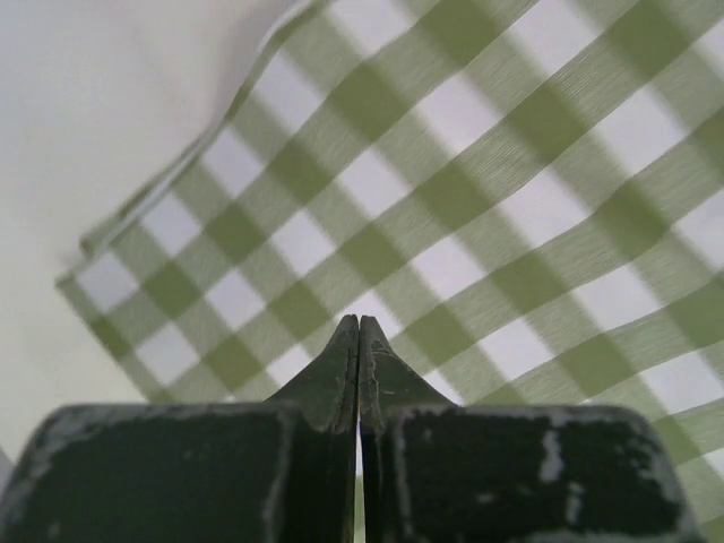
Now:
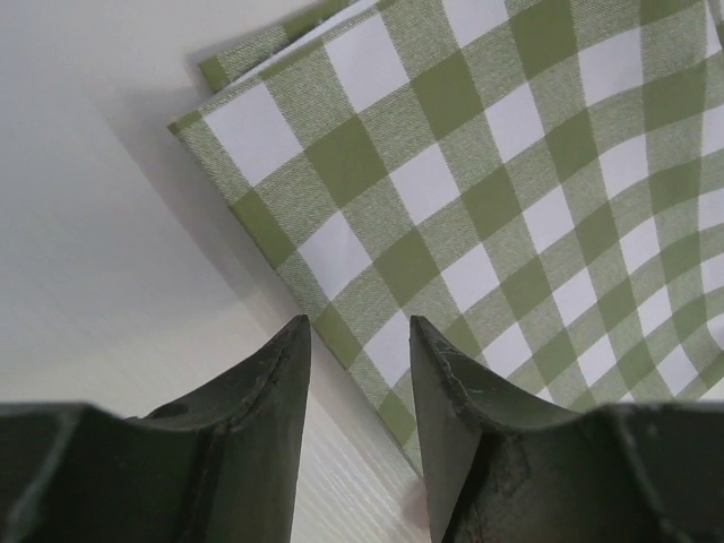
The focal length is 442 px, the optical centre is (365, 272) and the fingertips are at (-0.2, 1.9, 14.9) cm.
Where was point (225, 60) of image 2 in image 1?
[92, 238]
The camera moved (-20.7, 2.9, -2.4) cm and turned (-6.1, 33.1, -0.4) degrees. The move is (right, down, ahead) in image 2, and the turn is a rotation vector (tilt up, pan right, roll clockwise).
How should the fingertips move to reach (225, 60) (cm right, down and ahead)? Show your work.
Match in image 1: (92, 238)
Lens distortion: small
Without the rotation = (92, 238) rotated by (6.1, -33.1, 0.4) degrees = (-595, 123)
Shift in x = -595 - 225 = -820 px
Pixels from centre = -595 - 365 = -960 px
Depth = (focal length * move right - pixels from centre * move ahead) / shift = (442 * (-20.7) - (-960) * (-2.4)) / (-820) = (-9149.4 - 2304) / (-820) = -11453.4 / (-820) = 14.0 cm
Right of the camera = (x - centre x) * depth / focal length = (225 - 365) * 14.0 / 442 = -4.4 cm
Down from the camera = (y - centre y) * depth / focal length = (60 - 272) * 14.0 / 442 = -6.7 cm
From the fingertips = (right, down, depth) - fingertips = (-4.4, -6.7, 14.0) - (-0.2, 1.9, 14.9) = (-4.2, -8.6, -0.9) cm
Would closing now pinch that exact spot? no
